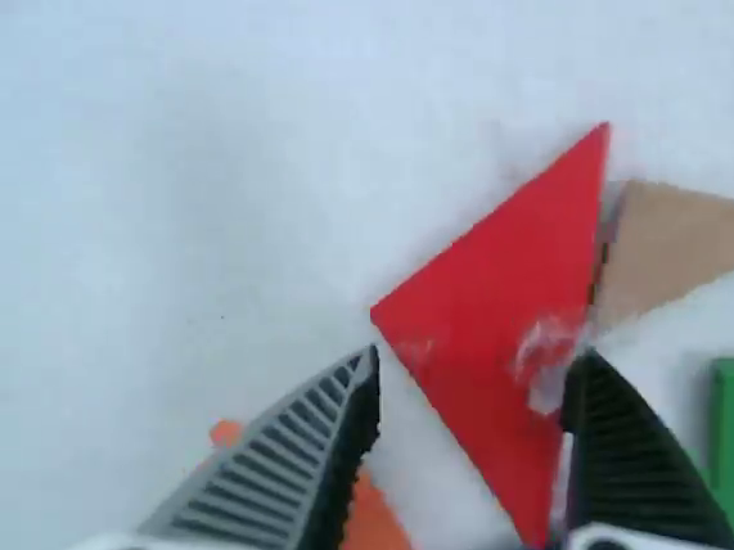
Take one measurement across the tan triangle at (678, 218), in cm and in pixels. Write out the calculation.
Actual span ≈ 2.2 cm
Opposite edges: (660, 182), (711, 282)
Span in the image = √((711 - 660)² + (282 - 182)²) = 112 px
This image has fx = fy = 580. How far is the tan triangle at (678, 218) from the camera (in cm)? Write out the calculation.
Depth = focal length · actual span / span in the image = 580 · 2.2 / 112 = 11.4 cm
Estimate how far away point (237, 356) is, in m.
0.161
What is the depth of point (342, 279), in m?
0.147
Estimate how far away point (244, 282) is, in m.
0.155
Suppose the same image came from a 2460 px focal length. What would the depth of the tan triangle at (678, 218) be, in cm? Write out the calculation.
Depth = focal length · actual span / span in the image = 2460 · 2.2 / 112 = 48.3 cm
